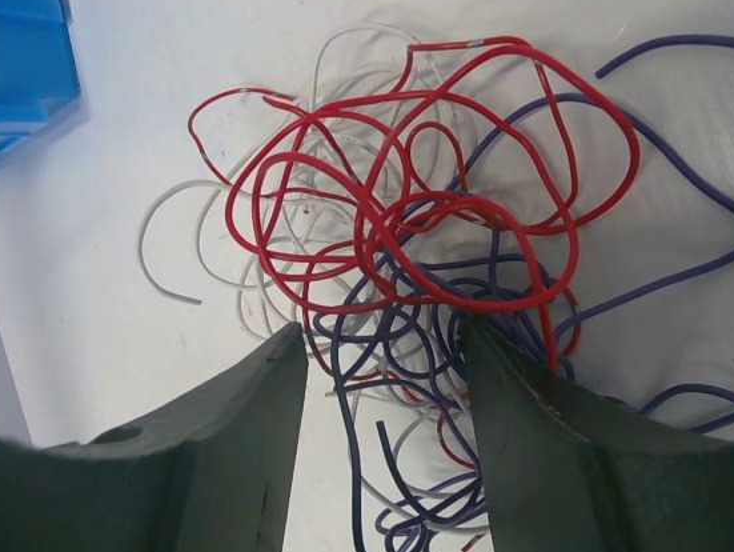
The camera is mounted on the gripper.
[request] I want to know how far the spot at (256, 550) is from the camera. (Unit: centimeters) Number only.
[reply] 9.2
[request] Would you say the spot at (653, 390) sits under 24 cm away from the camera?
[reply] yes
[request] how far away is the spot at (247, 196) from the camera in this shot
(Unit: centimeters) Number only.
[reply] 21.5
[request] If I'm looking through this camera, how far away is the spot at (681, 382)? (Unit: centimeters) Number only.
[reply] 11.5
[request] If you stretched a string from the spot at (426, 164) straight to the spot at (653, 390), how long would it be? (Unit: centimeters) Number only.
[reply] 8.5
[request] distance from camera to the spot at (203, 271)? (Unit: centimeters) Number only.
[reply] 26.3
